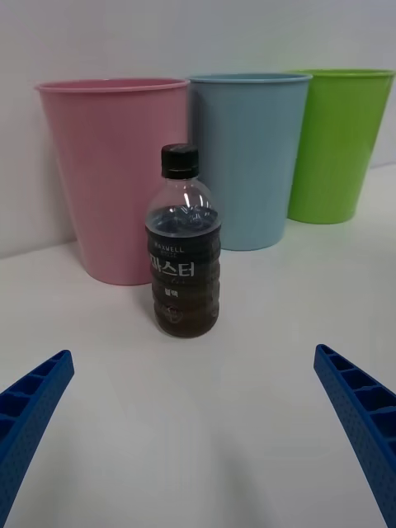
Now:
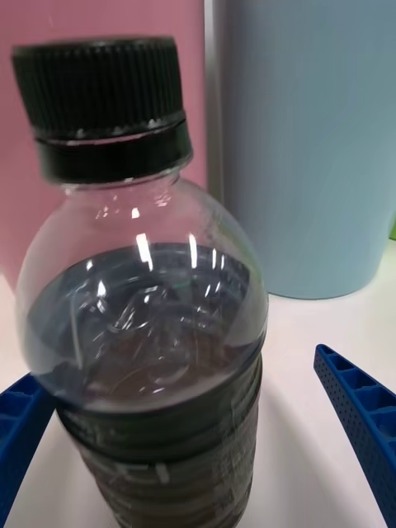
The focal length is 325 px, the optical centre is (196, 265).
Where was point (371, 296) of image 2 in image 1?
[278, 247]
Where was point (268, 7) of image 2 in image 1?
[216, 104]
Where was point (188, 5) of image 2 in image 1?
[184, 108]
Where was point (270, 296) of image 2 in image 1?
[222, 250]
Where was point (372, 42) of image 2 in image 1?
[261, 122]
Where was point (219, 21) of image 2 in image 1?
[192, 105]
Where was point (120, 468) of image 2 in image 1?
[178, 267]
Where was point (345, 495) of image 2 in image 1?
[257, 314]
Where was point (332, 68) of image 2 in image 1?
[245, 131]
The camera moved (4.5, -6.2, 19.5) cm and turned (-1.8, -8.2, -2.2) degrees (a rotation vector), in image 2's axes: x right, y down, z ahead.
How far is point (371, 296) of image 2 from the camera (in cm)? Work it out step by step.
Match in image 1: (278, 247)
Lens distortion: small
Without the rotation = (278, 247) rotated by (1.8, 8.2, 2.2) degrees = (331, 240)
Disparity in y = 240 - 296 = -56 px
Pixels from centre = 240 - 265 = -25 px
Depth = (focal length · move down - pixels from centre · move ahead) / disparity = (325 · (-6.2) - (-25) · 19.5) / (-56) = (-2015 - (-487.5)) / (-56) = -1527.5 / (-56) = 27.3 cm
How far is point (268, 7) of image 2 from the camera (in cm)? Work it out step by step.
Match in image 1: (216, 104)
Lens distortion: too large to triangulate
Estimated depth ≈ 17.0 cm
